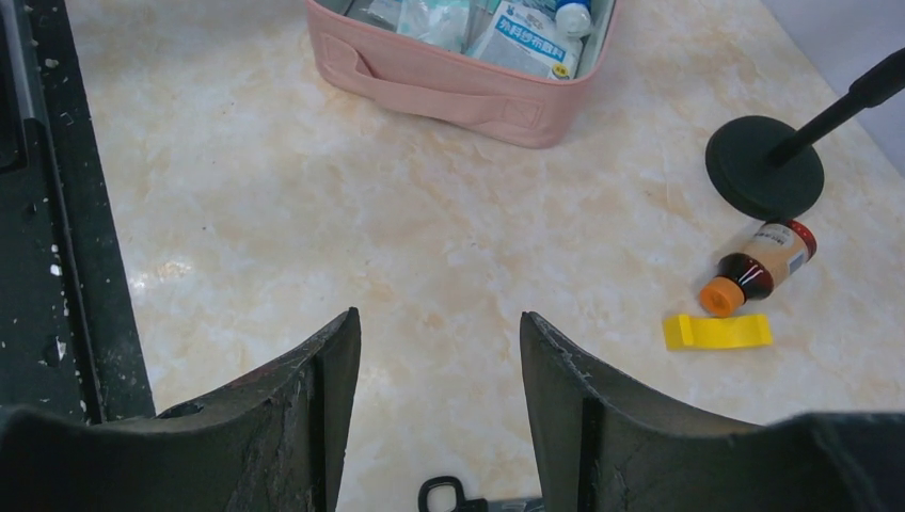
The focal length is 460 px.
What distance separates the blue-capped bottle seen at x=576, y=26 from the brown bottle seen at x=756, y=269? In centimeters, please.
~26.1 cm.
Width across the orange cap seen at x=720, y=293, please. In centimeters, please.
~3.1 cm.
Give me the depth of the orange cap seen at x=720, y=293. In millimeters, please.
~359 mm.
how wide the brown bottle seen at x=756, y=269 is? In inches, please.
~1.5 in.
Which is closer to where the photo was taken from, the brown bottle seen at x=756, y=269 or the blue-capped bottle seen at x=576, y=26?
The brown bottle.
